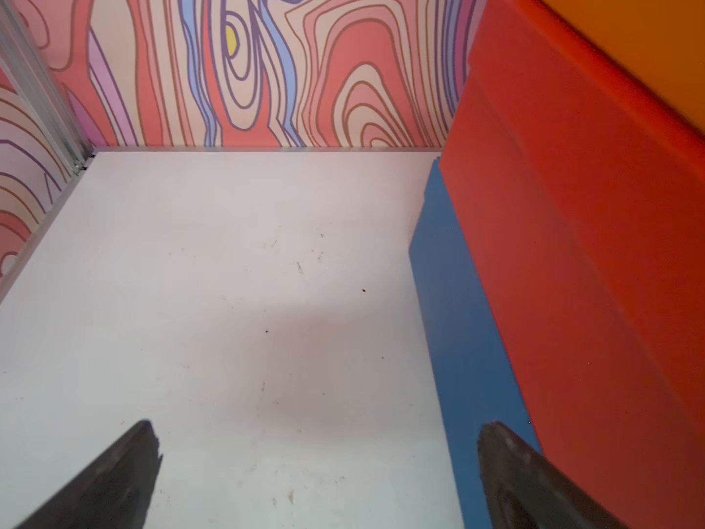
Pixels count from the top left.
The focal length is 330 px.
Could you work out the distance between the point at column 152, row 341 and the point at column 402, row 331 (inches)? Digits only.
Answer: 9.5
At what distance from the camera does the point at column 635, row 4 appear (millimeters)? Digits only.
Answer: 133
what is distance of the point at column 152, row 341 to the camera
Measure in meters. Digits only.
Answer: 0.293
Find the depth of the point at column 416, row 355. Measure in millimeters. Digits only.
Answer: 316
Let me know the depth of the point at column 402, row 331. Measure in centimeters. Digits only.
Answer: 32.9
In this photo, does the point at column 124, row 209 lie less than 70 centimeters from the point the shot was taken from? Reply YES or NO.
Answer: YES.
